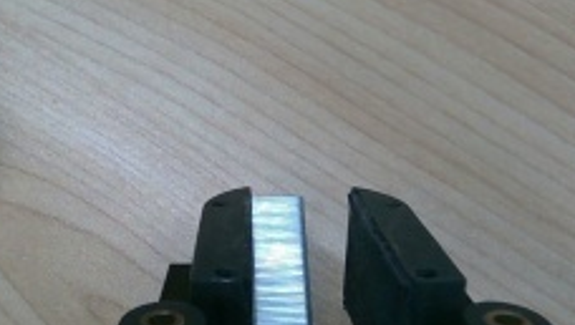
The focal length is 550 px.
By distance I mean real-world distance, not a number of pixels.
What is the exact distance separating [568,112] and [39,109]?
0.137 meters

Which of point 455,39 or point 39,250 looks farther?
point 455,39

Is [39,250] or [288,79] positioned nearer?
[39,250]

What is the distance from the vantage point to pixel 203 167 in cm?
13.5

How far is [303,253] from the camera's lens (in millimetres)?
104

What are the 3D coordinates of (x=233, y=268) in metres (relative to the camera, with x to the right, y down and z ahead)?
(-0.007, 0.015, 0.074)

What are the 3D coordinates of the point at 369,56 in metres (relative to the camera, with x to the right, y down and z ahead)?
(0.022, -0.028, 0.150)

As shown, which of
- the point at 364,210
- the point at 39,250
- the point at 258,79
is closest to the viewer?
the point at 364,210

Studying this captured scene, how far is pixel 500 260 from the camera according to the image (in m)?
0.130

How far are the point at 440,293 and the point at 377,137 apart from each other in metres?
0.074

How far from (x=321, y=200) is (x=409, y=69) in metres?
0.044

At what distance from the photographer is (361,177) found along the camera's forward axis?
0.447ft

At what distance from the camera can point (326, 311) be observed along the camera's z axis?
0.381 feet

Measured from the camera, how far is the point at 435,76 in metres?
0.148

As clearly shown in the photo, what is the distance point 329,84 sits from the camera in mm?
146

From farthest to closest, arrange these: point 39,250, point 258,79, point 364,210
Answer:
point 258,79 > point 39,250 > point 364,210

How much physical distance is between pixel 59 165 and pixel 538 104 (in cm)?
12.3

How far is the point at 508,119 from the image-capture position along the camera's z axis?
0.474 feet

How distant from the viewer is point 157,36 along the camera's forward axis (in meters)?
0.149

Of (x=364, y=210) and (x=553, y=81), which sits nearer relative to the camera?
(x=364, y=210)

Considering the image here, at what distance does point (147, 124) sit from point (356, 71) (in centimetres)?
5.6

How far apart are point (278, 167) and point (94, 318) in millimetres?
56

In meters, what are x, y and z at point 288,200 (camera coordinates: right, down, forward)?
(0.000, 0.008, 0.111)
